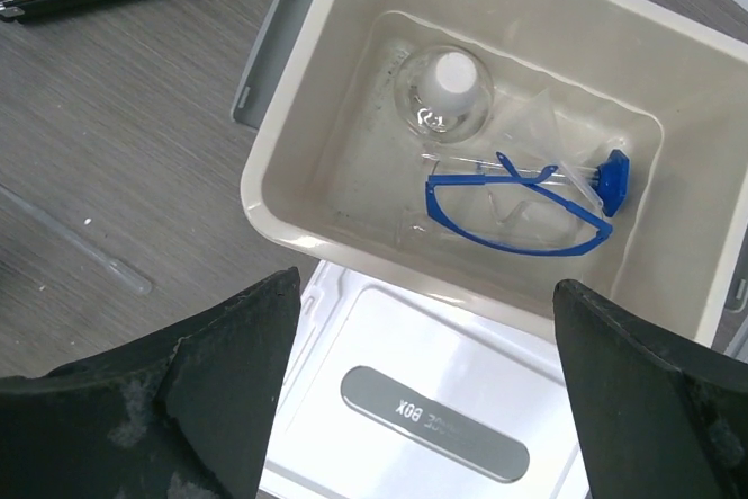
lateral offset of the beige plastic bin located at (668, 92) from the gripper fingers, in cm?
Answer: 17.8 to the right
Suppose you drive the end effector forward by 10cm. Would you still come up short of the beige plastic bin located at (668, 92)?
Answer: Yes.
